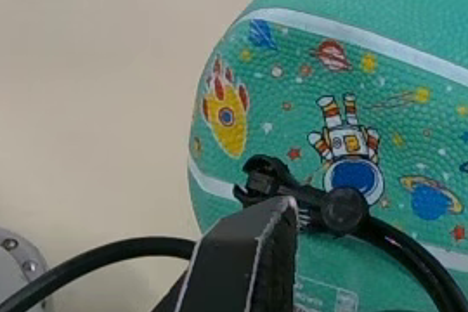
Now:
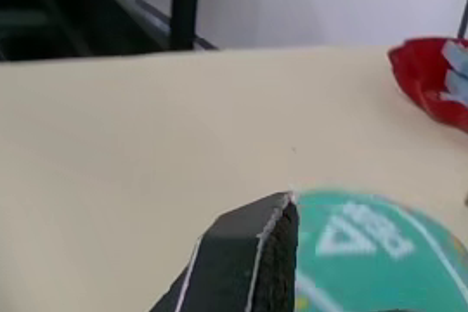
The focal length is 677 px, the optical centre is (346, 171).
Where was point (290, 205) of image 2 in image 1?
on the gripper
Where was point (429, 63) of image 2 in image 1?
out of view
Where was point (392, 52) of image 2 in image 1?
out of view
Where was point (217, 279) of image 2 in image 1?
on the gripper
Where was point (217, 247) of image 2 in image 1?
on the gripper
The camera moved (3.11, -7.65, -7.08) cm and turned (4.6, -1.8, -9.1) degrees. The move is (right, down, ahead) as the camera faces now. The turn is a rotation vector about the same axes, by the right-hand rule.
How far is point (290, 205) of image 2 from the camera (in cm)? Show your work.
In image 1: it moves with the camera, so can't triangulate
Depth by eye ≈ 9.4 cm
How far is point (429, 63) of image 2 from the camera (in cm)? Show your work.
In image 1: out of view, so can't triangulate
Depth by eye ≈ 89.2 cm
